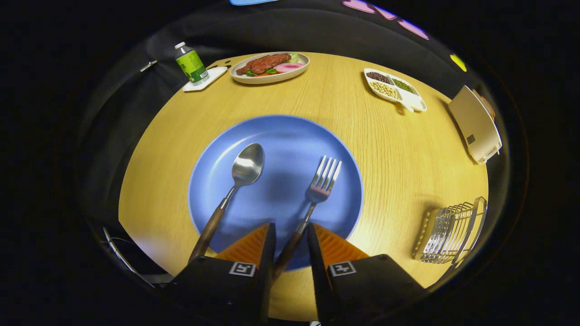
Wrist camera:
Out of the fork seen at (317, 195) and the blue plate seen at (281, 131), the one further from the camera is the blue plate.
